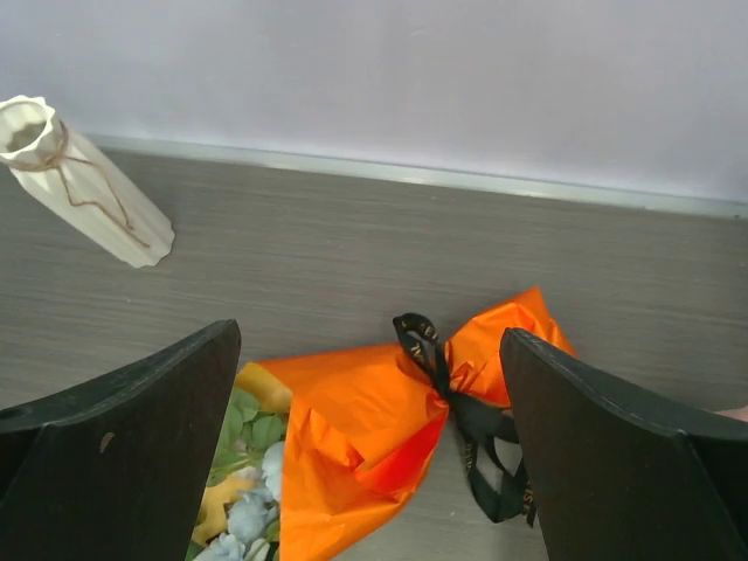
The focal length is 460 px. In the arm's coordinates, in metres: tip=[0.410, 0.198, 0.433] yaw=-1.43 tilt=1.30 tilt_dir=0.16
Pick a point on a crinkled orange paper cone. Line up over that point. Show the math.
Crinkled orange paper cone: pixel (367, 420)
Going straight down, the gripper lands at: (390, 434)
Error right in the picture ≈ -0.022 m
Error up in the picture ≈ 0.012 m
Picture right, in the arm's axes = (cos(yaw), sin(yaw)) = (cos(-1.43), sin(-1.43)) = (0.140, -0.990)
Picture up, in the arm's axes = (-sin(yaw), cos(yaw)) = (0.990, 0.140)
Move = error right × picture right + error up × picture up = -0.022 × (0.140, -0.990) + 0.012 × (0.990, 0.140) = (0.009, 0.023) m
New position = tip + move = (0.410, 0.198) + (0.009, 0.023) = (0.419, 0.221) m
Distance to move = √(0.009² + 0.023²) = 0.025 m
Lined up to begin with (within 0.02 m)? 0.025 ≥ 0.02, so no
